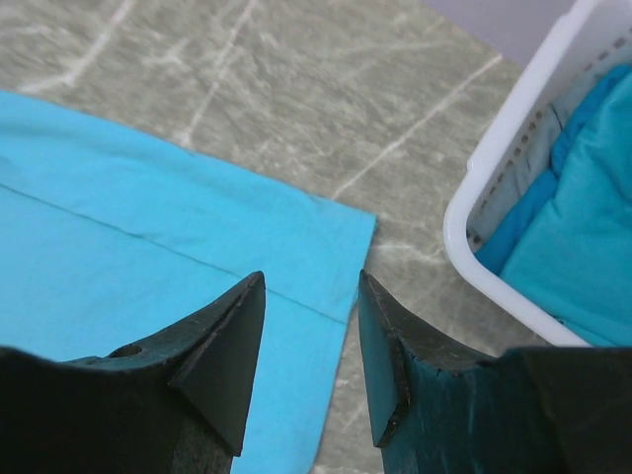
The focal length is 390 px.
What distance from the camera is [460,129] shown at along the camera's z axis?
36.4cm

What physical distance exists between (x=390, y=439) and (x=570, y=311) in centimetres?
28.4

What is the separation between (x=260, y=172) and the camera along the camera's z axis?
1.101ft

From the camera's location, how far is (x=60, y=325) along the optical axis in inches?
11.57

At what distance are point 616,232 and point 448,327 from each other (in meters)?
0.150

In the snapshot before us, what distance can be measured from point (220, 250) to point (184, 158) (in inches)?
3.28

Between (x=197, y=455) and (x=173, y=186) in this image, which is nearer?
(x=197, y=455)

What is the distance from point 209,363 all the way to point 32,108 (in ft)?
1.129

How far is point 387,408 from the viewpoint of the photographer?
7.9 cm

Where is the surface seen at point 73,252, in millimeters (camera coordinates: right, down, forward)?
(-198, 14, 304)

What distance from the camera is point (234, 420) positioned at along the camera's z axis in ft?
0.335

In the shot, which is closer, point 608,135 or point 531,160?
point 608,135

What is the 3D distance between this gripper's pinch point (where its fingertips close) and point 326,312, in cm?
17.1

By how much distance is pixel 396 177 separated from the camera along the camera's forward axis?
0.348 m

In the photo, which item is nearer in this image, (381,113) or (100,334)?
(100,334)

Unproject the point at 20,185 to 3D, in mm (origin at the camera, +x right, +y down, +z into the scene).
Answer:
(-243, -40, 308)

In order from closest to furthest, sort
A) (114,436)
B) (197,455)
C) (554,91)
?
1. (114,436)
2. (197,455)
3. (554,91)

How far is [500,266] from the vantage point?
0.316 metres

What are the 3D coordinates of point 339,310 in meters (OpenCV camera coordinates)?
(0.013, 0.061, 0.314)

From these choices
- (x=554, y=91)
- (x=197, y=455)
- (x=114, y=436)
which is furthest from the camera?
(x=554, y=91)

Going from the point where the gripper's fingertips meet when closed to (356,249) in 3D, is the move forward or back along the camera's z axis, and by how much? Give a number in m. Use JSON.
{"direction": "forward", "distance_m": 0.167}

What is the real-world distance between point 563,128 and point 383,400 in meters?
0.334

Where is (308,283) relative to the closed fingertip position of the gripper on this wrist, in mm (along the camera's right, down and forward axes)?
(-7, 21, 167)

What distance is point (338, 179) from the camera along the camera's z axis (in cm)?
34.2

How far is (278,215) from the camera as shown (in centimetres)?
32.4

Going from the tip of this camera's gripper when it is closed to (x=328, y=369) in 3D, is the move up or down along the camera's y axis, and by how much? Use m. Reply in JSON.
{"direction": "down", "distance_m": 0.089}

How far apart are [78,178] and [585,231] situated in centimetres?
40.2
